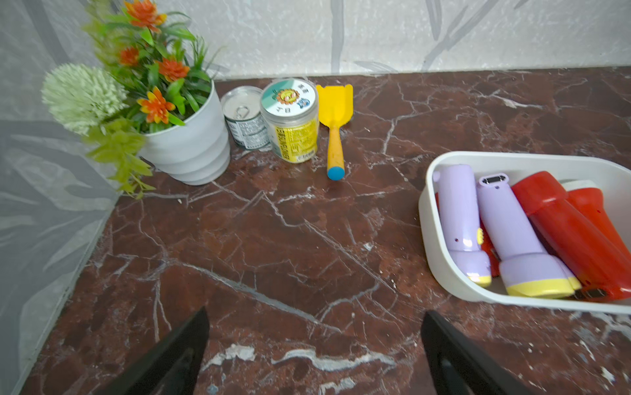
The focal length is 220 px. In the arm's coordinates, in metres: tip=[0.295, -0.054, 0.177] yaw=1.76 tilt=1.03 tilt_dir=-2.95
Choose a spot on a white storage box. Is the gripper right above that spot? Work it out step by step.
White storage box: at (520, 165)
Spot straight below the gripper: (315, 336)
Offset right in the picture: about 0.260 m
Offset up in the picture: about 0.169 m
Picture right, in the arm's axes = (cos(yaw), sin(yaw)) = (cos(1.76), sin(1.76)) = (-0.188, 0.982)
Picture up, in the arm's axes = (-sin(yaw), cos(yaw)) = (-0.982, -0.188)
Move = offset right * picture right + offset up * picture up = 0.260 * (-0.188, 0.982) + 0.169 * (-0.982, -0.188) = (-0.215, 0.224) m
Goal = tip + move = (0.295, -0.054) + (-0.215, 0.224) = (0.080, 0.170) m
Length of the move = sqrt((-0.215)^2 + 0.224^2) = 0.310 m
Lined up (within 0.02 m)? 0.310 >= 0.02, so no
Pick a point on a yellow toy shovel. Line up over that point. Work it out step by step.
Yellow toy shovel: at (336, 96)
Spot straight below the gripper: (315, 336)
Offset right in the picture: about 0.042 m
Offset up in the picture: about 0.353 m
Picture right, in the arm's axes = (cos(yaw), sin(yaw)) = (cos(1.76), sin(1.76)) = (-0.188, 0.982)
Picture up, in the arm's axes = (-sin(yaw), cos(yaw)) = (-0.982, -0.188)
Move = offset right * picture right + offset up * picture up = 0.042 * (-0.188, 0.982) + 0.353 * (-0.982, -0.188) = (-0.355, -0.025) m
Goal = tip + move = (0.295, -0.054) + (-0.355, -0.025) = (-0.060, -0.079) m
Length of the move = sqrt((-0.355)^2 + (-0.025)^2) = 0.356 m
Already lined up (within 0.02 m)? 0.356 >= 0.02, so no
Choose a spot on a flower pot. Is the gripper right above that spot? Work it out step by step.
Flower pot: at (189, 150)
Spot straight below the gripper: (315, 336)
Offset right in the picture: about -0.152 m
Offset up in the picture: about 0.182 m
Picture right, in the arm's axes = (cos(yaw), sin(yaw)) = (cos(1.76), sin(1.76)) = (-0.188, 0.982)
Picture up, in the arm's axes = (-sin(yaw), cos(yaw)) = (-0.982, -0.188)
Move = offset right * picture right + offset up * picture up = -0.152 * (-0.188, 0.982) + 0.182 * (-0.982, -0.188) = (-0.150, -0.183) m
Goal = tip + move = (0.295, -0.054) + (-0.150, -0.183) = (0.145, -0.237) m
Length of the move = sqrt((-0.150)^2 + (-0.183)^2) = 0.237 m
Lined up (within 0.02 m)? 0.237 >= 0.02, so no
